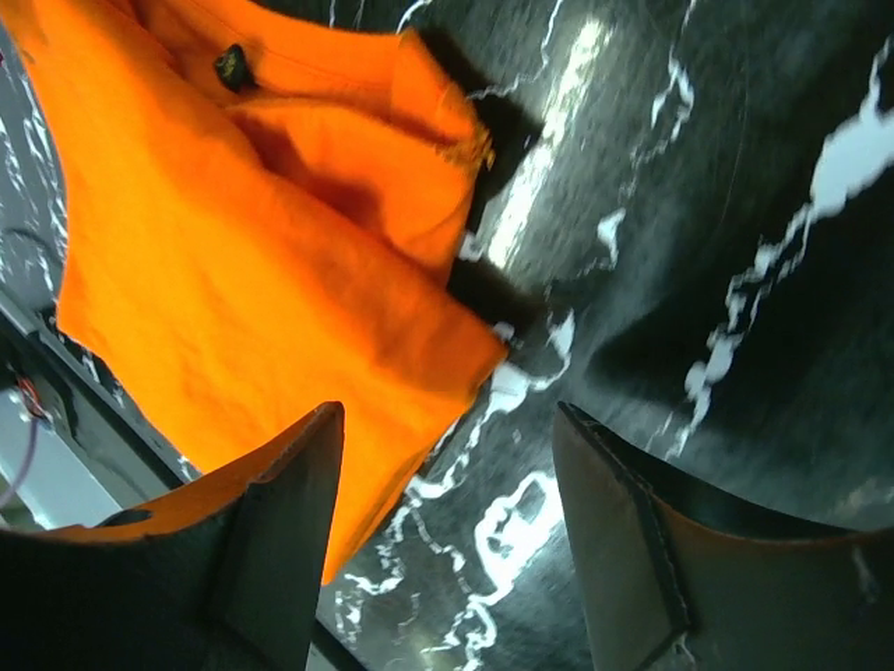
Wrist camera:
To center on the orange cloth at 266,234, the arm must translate left.
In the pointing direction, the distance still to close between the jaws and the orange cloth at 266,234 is 4.5 cm.
